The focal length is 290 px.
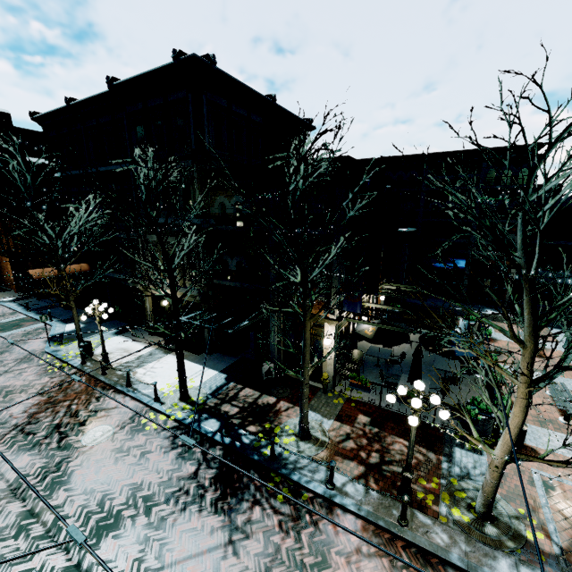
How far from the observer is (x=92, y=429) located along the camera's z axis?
35.4 feet

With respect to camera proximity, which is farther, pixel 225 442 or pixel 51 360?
pixel 51 360

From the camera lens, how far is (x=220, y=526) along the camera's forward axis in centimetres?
748

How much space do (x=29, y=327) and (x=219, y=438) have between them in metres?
18.8

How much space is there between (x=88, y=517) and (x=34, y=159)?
77.4 feet

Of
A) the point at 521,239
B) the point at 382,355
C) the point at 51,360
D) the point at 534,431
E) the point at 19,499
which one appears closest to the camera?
the point at 521,239

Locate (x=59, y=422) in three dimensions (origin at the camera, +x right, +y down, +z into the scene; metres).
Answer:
(-8.84, 5.32, 11.16)

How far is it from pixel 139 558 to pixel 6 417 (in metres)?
9.01

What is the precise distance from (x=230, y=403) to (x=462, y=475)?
8.52m

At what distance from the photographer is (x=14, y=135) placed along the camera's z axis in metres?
23.0

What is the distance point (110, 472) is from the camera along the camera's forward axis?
9.02 m

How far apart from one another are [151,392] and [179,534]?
21.5ft

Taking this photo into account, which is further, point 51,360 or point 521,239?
point 51,360

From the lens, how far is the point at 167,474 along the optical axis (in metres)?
8.98

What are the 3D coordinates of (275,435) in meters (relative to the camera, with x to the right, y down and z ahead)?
(-0.37, 5.43, 10.38)

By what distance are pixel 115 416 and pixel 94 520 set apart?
439 centimetres

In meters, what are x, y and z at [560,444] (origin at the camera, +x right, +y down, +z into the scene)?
(9.62, 5.55, 10.01)

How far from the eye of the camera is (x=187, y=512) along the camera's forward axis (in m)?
7.83

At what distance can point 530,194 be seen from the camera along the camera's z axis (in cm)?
498

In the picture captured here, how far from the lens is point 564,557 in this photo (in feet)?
22.1

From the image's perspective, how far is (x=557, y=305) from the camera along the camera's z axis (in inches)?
198

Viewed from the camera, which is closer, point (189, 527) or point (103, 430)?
point (189, 527)

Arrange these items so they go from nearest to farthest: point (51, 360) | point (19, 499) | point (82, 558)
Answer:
point (82, 558)
point (19, 499)
point (51, 360)
